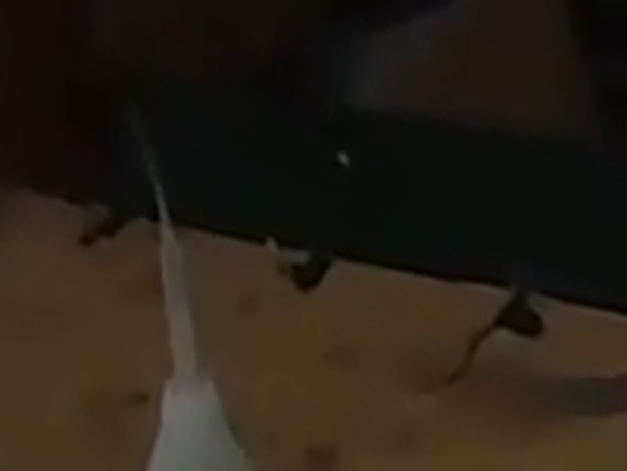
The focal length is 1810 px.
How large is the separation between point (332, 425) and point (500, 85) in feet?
2.143

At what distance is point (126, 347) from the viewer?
59.4 centimetres

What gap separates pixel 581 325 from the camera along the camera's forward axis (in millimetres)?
582

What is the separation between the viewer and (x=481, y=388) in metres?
0.562

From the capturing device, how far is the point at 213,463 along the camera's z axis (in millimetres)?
478

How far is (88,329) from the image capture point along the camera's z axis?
0.607 metres

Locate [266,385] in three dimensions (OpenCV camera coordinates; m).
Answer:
(-0.014, 0.046, 0.563)

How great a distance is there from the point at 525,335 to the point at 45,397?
15.6 cm

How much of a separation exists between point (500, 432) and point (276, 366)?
2.98 inches

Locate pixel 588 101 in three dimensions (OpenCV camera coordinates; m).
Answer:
(0.181, -0.088, 1.186)

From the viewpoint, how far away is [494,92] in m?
1.163

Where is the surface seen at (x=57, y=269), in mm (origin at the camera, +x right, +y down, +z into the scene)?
(-90, 12, 642)

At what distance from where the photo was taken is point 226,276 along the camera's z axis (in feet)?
2.028

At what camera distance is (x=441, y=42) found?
1.138 metres

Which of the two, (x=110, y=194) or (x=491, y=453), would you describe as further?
(x=110, y=194)

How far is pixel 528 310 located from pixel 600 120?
2.074ft

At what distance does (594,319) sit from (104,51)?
0.791 ft

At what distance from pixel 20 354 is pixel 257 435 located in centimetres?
9.9

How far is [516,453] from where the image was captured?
532 millimetres
